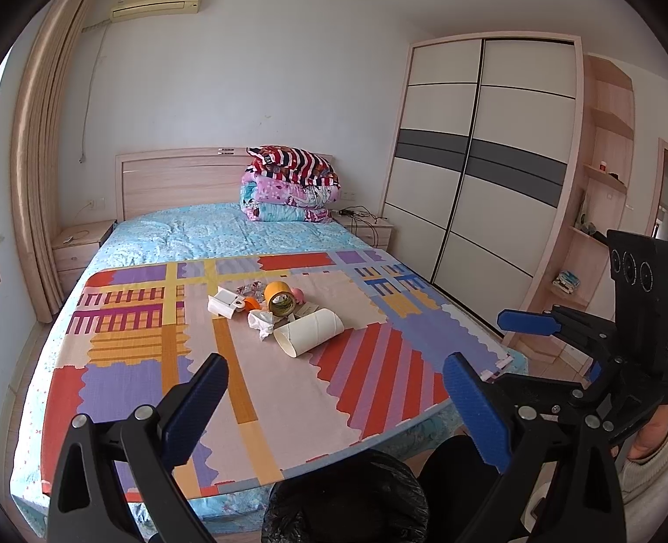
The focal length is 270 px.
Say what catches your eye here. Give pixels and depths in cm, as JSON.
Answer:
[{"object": "patterned mat", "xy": [125, 328], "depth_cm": 33.0}]

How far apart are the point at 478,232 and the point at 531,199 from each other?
50.0cm

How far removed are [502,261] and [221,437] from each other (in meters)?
1.907

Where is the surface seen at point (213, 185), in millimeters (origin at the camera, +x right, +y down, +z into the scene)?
(-928, -675, 1850)

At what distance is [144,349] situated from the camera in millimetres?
309

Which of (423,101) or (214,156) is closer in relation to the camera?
(214,156)

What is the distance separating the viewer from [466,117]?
5.480ft

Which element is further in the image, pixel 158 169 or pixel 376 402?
pixel 158 169

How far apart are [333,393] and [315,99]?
2218mm

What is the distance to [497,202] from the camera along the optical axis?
1589 mm

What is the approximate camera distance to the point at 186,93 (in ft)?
4.625

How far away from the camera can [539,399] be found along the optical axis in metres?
0.092

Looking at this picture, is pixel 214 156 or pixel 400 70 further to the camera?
pixel 400 70

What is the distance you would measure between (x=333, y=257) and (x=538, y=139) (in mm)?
1686

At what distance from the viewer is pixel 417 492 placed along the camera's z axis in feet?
0.956

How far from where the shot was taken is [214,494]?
172 millimetres

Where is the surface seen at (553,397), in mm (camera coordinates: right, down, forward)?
(110, 62, 88)

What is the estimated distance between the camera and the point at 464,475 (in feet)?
1.143
